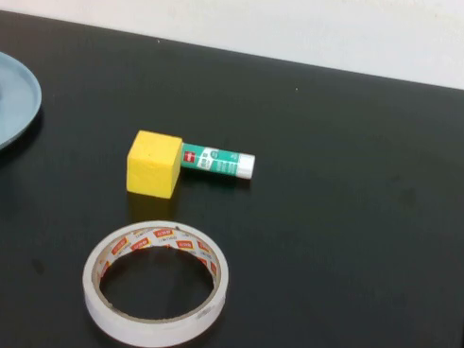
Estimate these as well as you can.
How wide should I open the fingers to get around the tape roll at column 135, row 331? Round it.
9cm

